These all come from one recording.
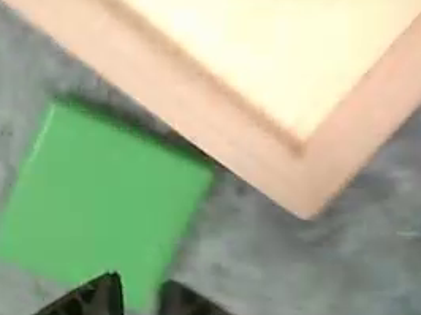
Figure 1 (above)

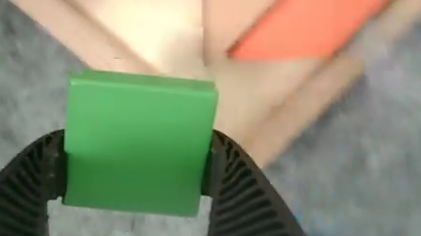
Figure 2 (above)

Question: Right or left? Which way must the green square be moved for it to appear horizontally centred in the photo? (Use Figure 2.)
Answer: Right

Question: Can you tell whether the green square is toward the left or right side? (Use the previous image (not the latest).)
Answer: Left

